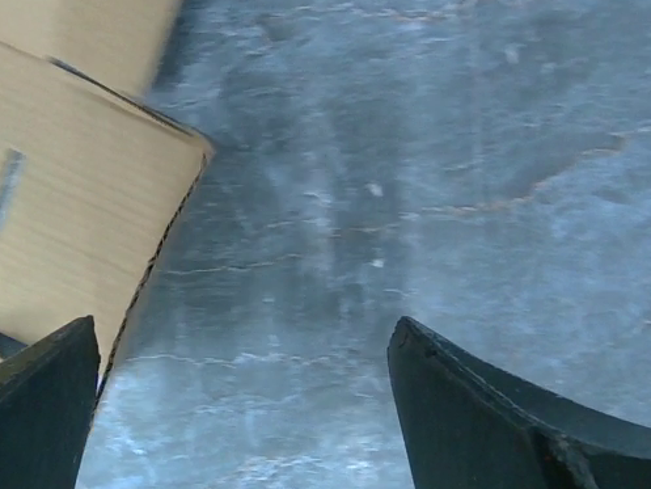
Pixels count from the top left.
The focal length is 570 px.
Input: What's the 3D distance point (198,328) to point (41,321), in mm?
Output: Best guess: 54 mm.
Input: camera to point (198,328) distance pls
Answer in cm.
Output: Depth: 18.7 cm.
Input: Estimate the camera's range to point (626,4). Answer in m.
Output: 0.185 m, roughly.
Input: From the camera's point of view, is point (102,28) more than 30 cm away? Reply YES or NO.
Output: NO
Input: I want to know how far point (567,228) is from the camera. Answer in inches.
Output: The camera is 7.6 in from point (567,228).
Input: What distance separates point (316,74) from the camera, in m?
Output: Point (316,74) sits about 0.179 m away.
